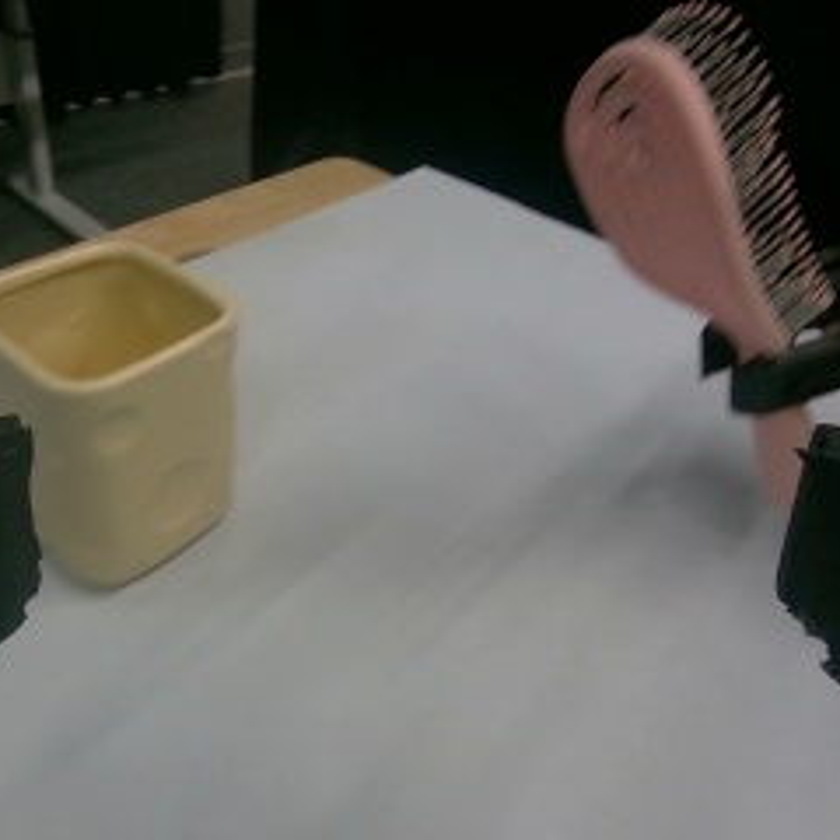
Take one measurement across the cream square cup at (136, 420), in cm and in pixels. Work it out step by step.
Actual span ≈ 12.9 cm
Edge pixels: (56, 256), (194, 539)
Apparent span = √((194 − 56)² + (539 − 256)²) = 315 px
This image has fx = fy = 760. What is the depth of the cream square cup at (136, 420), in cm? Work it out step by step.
Distance from the camera = focal length × actual span ÷ apparent span = 760 × 12.9 ÷ 315 = 31.1 cm
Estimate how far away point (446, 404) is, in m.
0.43
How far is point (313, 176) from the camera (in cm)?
69.6
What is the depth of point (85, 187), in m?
1.93
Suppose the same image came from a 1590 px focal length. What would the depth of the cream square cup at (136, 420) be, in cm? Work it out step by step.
Distance from the camera = focal length × actual span ÷ apparent span = 1590 × 12.9 ÷ 315 = 65.1 cm
